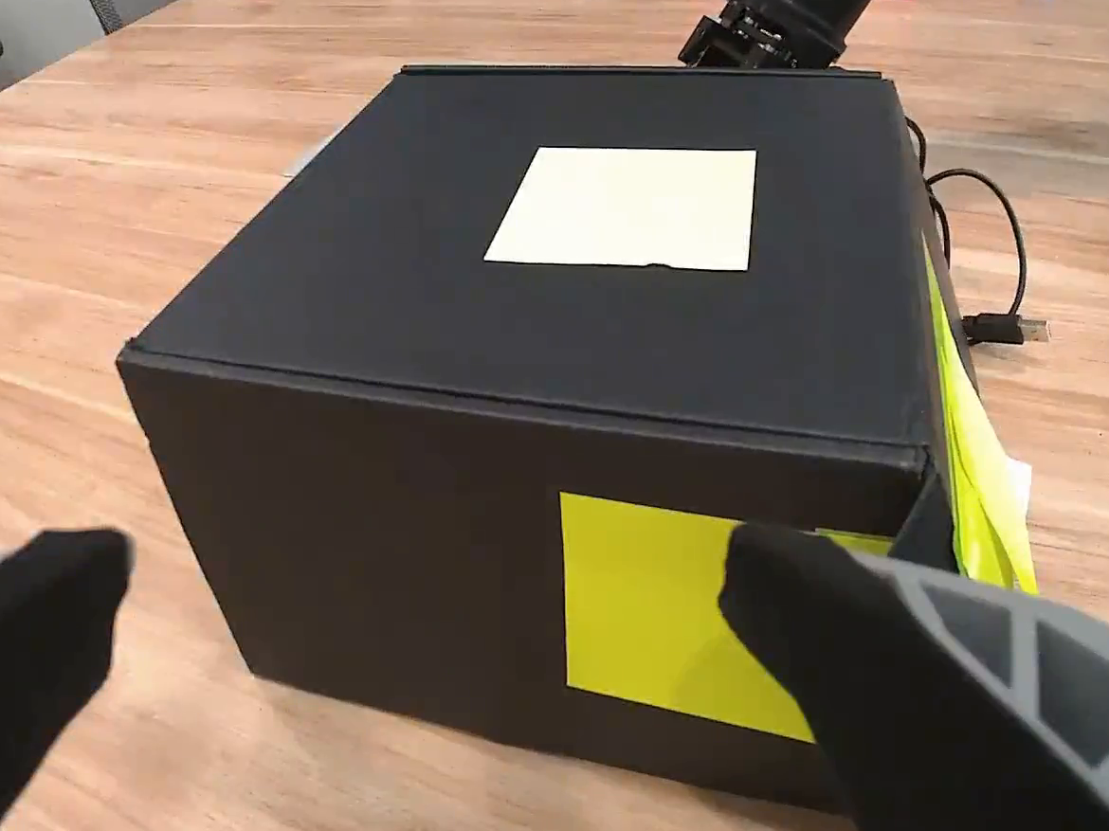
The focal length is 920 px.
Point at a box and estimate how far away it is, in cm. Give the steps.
Position in the image: (540, 309)
Edges: (142, 428), (942, 439)
Size in the image = √((942 - 142)² + (439 - 428)²) = 800 px
Physical size ≈ 20.8 cm
Depth = focal length × physical size / size in the image = 920 × 20.8 / 800 = 23.9 cm
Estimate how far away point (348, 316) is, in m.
0.260
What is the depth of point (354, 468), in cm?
24.6
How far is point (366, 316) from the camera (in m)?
0.259
